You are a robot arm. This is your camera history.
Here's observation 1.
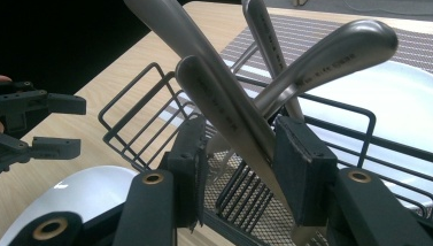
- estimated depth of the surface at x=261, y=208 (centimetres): 25.0
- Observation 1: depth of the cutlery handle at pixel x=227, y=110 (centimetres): 10.0
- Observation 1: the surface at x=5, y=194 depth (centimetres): 36.6
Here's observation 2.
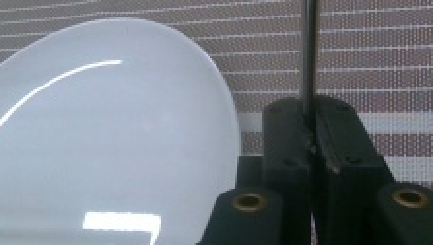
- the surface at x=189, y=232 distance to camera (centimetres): 19.9
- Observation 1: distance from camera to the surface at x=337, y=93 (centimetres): 31.0
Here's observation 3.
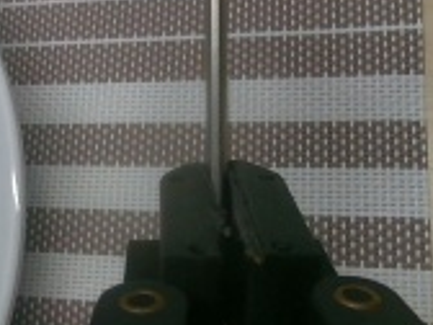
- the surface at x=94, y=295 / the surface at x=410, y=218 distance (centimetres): 7.6
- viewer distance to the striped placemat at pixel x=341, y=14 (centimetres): 14.3
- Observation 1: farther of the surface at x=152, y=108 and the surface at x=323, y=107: surface at x=152, y=108
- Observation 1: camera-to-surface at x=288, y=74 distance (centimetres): 10.7
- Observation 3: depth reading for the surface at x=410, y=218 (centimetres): 13.0
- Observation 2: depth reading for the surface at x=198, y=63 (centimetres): 22.8
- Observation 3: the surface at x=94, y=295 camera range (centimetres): 13.5
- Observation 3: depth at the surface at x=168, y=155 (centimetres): 14.0
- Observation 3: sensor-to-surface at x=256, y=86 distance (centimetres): 14.1
